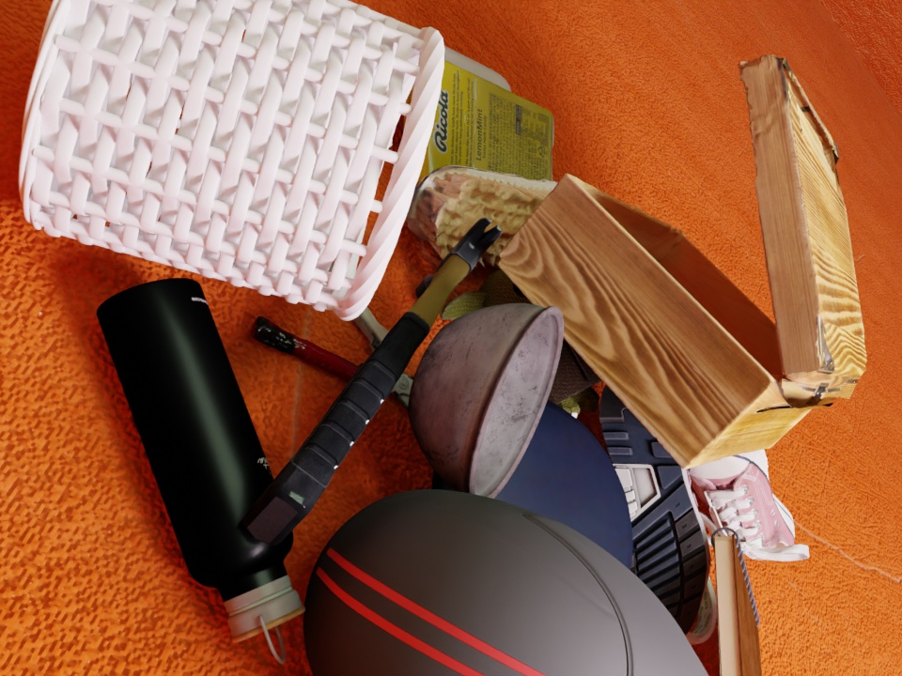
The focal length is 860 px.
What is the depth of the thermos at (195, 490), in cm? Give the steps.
Edges: (144, 283), (280, 663)
Physical size across the view ≈ 23.9 cm
Size in pixels = √((280 - 144)² + (663 - 283)²) = 404 px
Depth = focal length · physical size / size in pixels = 860 · 23.9 / 404 = 50.9 cm
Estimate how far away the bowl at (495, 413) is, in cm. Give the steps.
Edges: (486, 307), (485, 497)
Physical size across the view ≈ 13.1 cm
Size in pixels = √((486 - 485)² + (497 - 307)²) = 190 px
Depth = focal length · physical size / size in pixels = 860 · 13.1 / 190 = 59.3 cm
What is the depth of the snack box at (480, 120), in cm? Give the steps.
Edges: (427, 147), (553, 147)
Physical size across the view ≈ 12.4 cm
Size in pixels = 553 - 427 = 126 px
Depth = focal length · physical size / size in pixels = 860 · 12.4 / 126 = 84.6 cm
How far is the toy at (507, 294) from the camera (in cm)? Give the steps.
Edges: (454, 298), (596, 407)
Physical size across the view ≈ 16.2 cm
Size in pixels = √((596 - 454)² + (407 - 298)²) = 179 px
Depth = focal length · physical size / size in pixels = 860 · 16.2 / 179 = 77.8 cm
